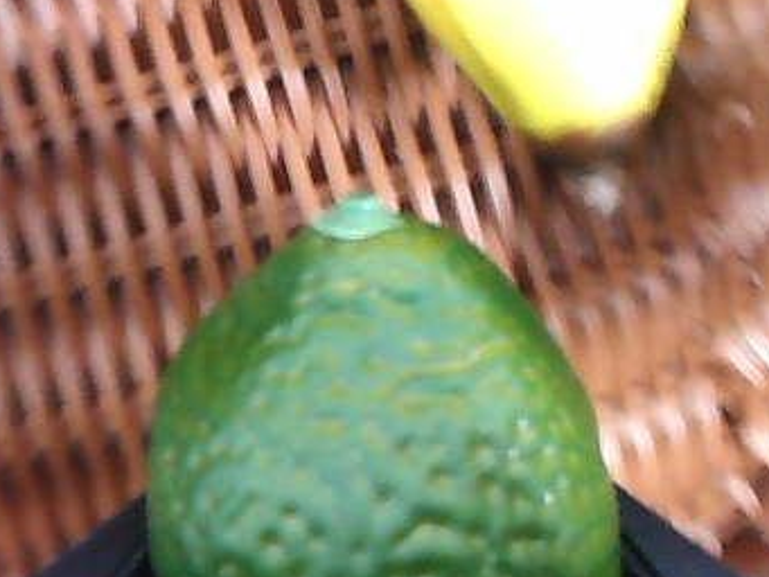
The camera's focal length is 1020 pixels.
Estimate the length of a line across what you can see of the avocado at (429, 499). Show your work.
Real size ~ 4.3 cm
Edge pixels: (147, 499), (614, 499)
Size in pixels = 614 - 147 = 467 px
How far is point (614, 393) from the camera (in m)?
0.158
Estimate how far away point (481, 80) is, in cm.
12.3
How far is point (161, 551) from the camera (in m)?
0.092
